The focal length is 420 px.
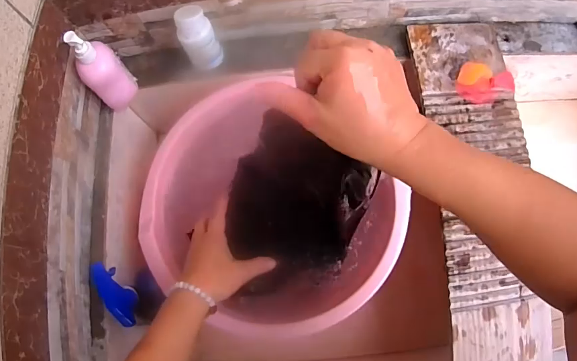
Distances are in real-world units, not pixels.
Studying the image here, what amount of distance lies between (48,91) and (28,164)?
4.67 inches

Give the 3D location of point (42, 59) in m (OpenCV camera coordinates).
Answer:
(-0.354, -0.170, 0.502)

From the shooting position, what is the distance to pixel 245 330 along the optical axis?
64.1 cm

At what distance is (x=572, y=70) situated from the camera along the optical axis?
662mm

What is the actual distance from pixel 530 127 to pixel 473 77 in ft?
1.81

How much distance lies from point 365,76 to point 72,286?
0.51m

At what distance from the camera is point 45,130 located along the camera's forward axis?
0.51 m

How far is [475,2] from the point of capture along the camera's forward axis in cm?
59.0

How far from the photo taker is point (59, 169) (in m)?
0.54

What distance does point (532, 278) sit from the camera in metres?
0.27

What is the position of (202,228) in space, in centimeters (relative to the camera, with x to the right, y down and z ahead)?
(-11.0, 6.2, 52.5)

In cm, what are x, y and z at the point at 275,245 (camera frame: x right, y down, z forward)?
(-1.9, 9.6, 60.1)

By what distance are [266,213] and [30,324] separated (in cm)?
36.4

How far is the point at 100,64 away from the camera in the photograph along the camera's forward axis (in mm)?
561

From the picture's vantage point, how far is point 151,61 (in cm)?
70.4

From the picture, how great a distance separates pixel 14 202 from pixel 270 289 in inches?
15.09

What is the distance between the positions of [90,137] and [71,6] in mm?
223

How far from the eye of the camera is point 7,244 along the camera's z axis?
41.2 cm
